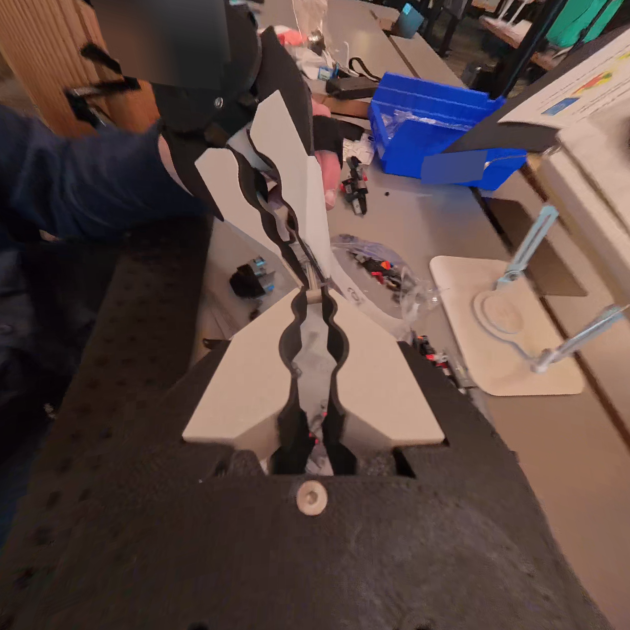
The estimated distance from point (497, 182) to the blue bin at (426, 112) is 9.3 inches.
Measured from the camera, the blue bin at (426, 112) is 24.2 inches away.
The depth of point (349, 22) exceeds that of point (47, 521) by 33.3 inches.
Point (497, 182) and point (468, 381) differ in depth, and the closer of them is point (468, 381).
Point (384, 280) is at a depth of 15.1 inches.
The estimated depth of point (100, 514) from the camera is 2.0 inches.
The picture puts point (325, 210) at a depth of 6.0 inches.
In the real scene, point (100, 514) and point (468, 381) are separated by 11.8 inches, point to point.
